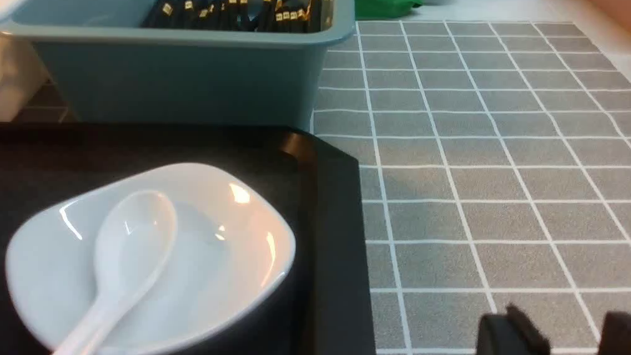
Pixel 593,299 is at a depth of 270 millimeters.
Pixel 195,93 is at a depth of 379 millimeters.
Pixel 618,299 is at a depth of 270 millimeters.
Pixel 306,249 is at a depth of 296 millimeters.
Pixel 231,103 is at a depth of 384 millimeters.
